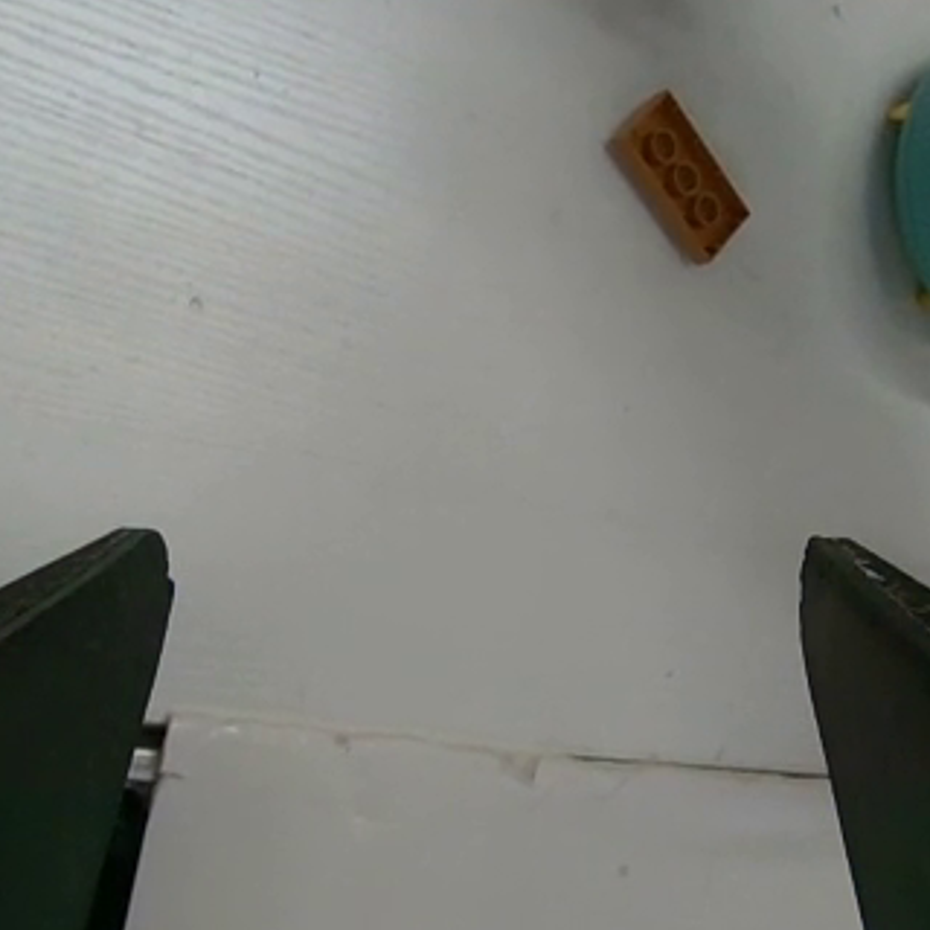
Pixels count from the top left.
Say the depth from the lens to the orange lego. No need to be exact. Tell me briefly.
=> About 456 mm.
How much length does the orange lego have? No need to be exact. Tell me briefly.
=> Maybe 67 mm.
